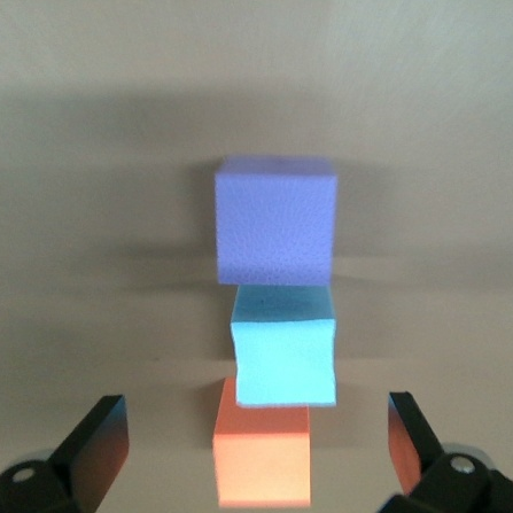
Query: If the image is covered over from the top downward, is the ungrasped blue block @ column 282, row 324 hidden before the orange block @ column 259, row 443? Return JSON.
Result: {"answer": "yes"}
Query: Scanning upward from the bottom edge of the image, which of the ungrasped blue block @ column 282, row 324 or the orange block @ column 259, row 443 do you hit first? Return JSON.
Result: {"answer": "the orange block"}
